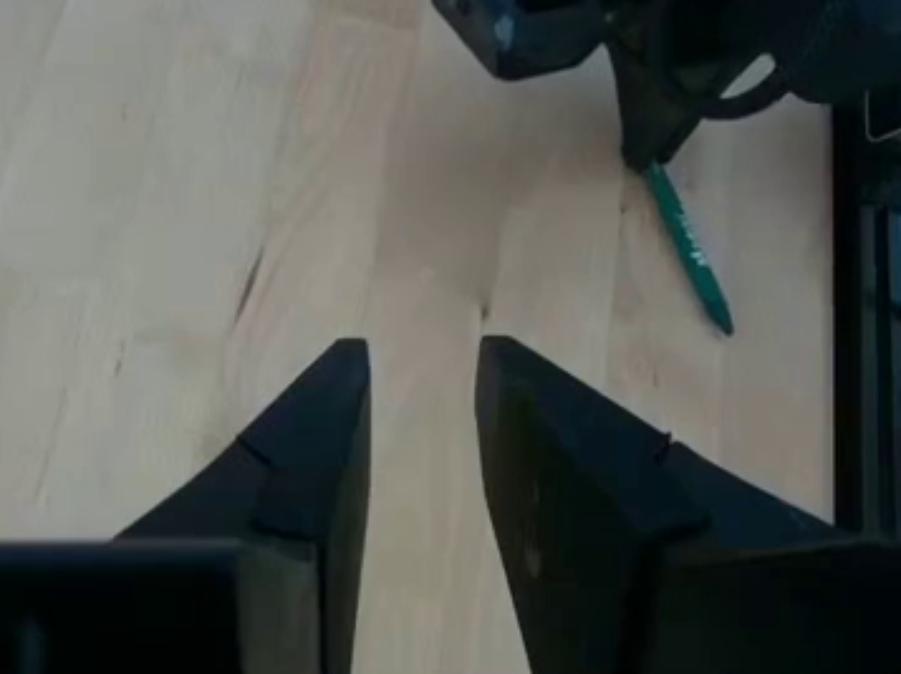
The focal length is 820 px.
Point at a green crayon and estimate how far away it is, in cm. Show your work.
Position in the image: (690, 248)
Edges: (651, 168), (727, 333)
Size in the image = √((727 − 651)² + (333 − 168)²) = 182 px
Real size ≈ 7.2 cm
Distance = focal length × real size / size in the image = 820 × 7.2 / 182 = 32.4 cm
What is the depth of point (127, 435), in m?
0.278
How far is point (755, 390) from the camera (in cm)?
31.6
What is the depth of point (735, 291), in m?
0.328
